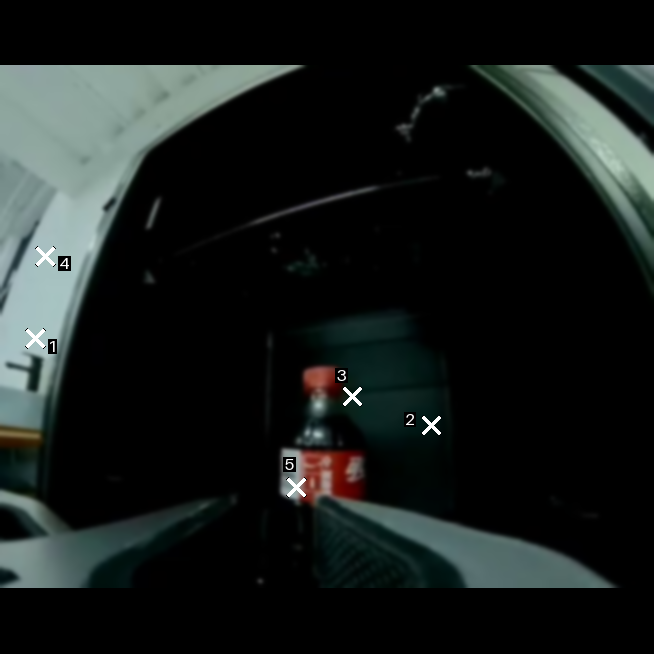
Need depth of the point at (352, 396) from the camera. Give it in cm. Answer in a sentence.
Relative to the camera, the point at (352, 396) sits at a depth of 38.4 centimeters.
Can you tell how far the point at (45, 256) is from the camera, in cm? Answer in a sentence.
In this image, the depth of the point at (45, 256) is roughly 137.0 centimeters.
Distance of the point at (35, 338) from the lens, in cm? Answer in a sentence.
The depth of the point at (35, 338) is 93.1 centimeters.
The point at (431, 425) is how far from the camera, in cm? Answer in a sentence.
The point at (431, 425) sits 34.2 centimeters from the camera.
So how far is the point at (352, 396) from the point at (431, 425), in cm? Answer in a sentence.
The point at (352, 396) and the point at (431, 425) are 12.1 centimeters apart.
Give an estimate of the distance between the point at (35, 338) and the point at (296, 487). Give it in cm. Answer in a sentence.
The point at (35, 338) and the point at (296, 487) sit about 183.4 centimeters from each other.
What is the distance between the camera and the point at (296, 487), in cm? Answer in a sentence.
The depth of the point at (296, 487) is 14.0 centimeters.
